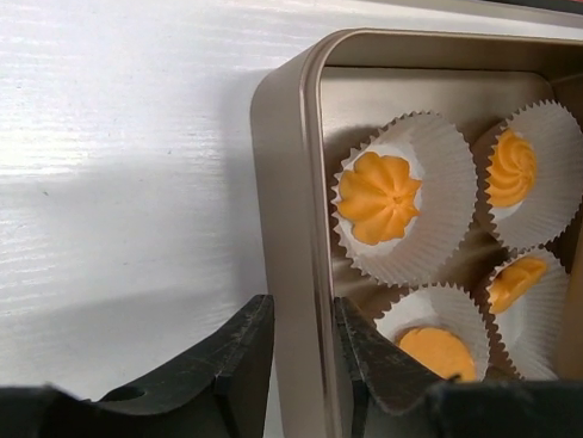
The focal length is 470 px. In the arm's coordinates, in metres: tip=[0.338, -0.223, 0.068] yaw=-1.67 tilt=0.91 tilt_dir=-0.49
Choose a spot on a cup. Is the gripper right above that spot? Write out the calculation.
Cup: at (448, 187)
Spot straight below the gripper: (249, 283)
Error right in the picture ≈ 0.096 m
Error up in the picture ≈ 0.042 m
Picture right, in the arm's axes = (cos(yaw), sin(yaw)) = (cos(-1.67), sin(-1.67)) = (-0.099, -0.995)
Picture up, in the arm's axes = (-sin(yaw), cos(yaw)) = (0.995, -0.099)
Move = error right × picture right + error up × picture up = 0.096 × (-0.099, -0.995) + 0.042 × (0.995, -0.099) = (0.032, -0.100) m
New position = tip + move = (0.338, -0.223) + (0.032, -0.100) = (0.370, -0.323) m
Length of the move = √(0.032² + (-0.100)²) = 0.105 m
Lined up (within 0.02 m)? 0.105 ≥ 0.02, so no
